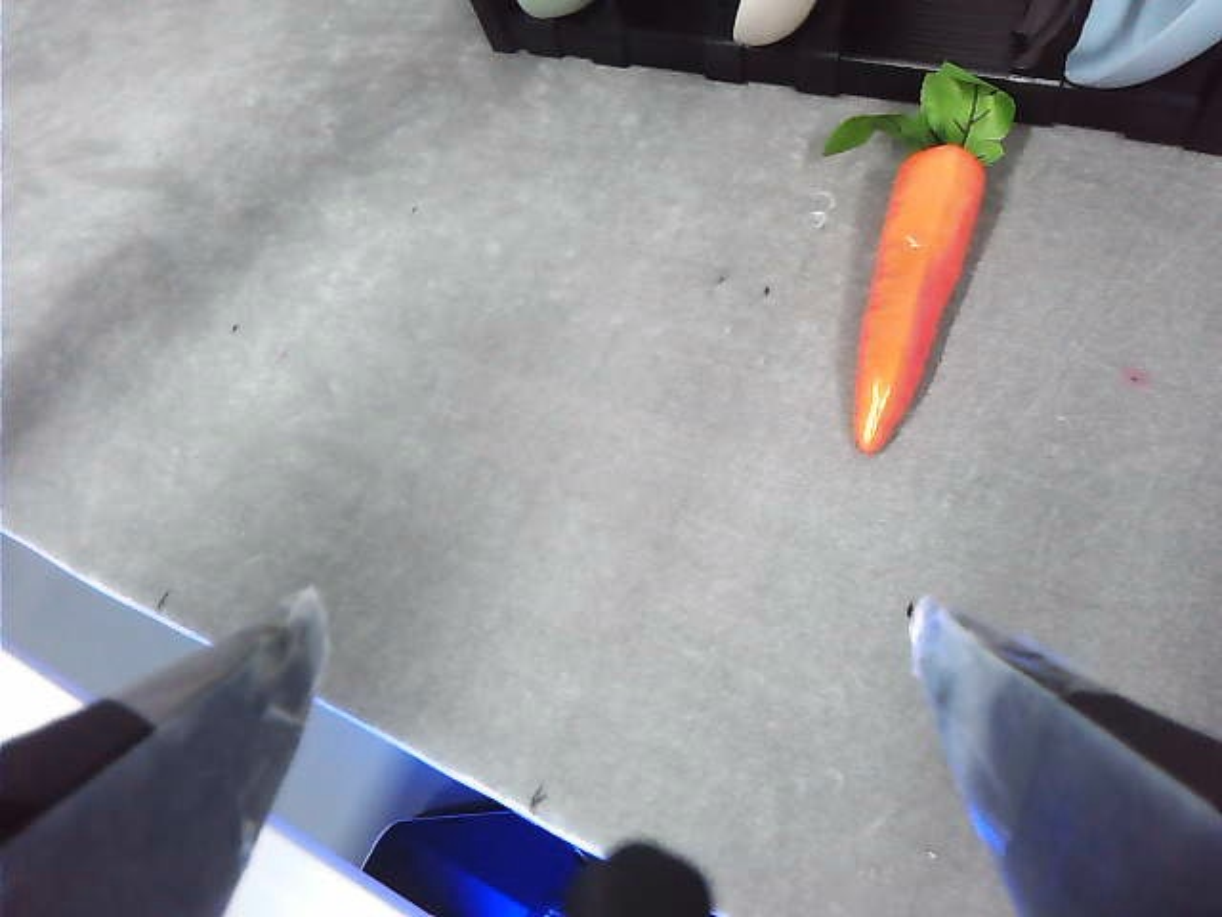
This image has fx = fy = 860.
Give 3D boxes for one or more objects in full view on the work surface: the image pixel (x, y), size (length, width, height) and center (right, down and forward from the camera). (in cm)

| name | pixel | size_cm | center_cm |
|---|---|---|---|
| orange carrot | [938, 191] | [17.7, 7.0, 3.9] | [12.0, -9.1, 38.0] |

